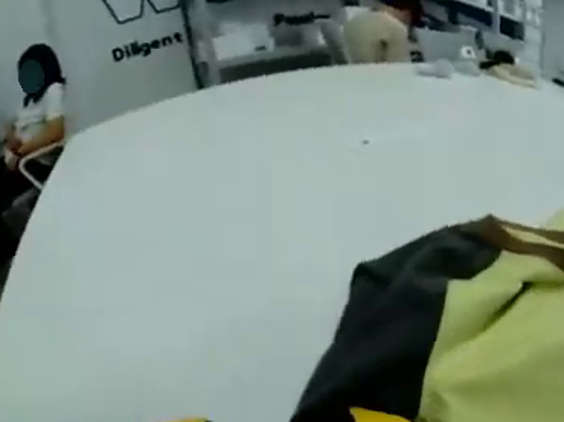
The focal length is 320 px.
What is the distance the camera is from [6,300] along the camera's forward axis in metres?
0.241

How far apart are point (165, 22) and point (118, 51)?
1.304 ft

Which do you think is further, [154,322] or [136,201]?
[136,201]

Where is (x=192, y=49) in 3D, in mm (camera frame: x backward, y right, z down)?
(-2194, -652, -1257)

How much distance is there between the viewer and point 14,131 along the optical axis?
127.0 centimetres

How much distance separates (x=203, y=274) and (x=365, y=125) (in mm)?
359

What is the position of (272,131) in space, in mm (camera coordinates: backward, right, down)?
(-491, -15, -123)

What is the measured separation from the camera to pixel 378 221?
282mm

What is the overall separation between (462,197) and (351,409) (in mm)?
286

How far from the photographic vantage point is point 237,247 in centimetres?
27.1

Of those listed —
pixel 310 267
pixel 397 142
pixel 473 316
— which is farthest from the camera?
pixel 397 142

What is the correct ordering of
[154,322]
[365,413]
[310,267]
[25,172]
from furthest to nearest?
1. [25,172]
2. [310,267]
3. [154,322]
4. [365,413]

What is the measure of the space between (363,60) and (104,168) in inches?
62.17

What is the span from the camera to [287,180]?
35.7 cm

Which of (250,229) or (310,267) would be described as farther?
(250,229)

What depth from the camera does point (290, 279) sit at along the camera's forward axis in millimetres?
235

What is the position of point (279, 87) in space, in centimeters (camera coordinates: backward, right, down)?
(-76.1, -0.4, -30.6)

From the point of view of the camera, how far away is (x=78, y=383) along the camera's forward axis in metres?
0.167

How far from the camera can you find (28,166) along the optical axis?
1.273 meters

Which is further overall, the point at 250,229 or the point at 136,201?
the point at 136,201

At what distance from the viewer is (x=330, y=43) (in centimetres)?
173.4

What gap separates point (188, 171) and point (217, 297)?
229 mm

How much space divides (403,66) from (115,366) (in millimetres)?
1188
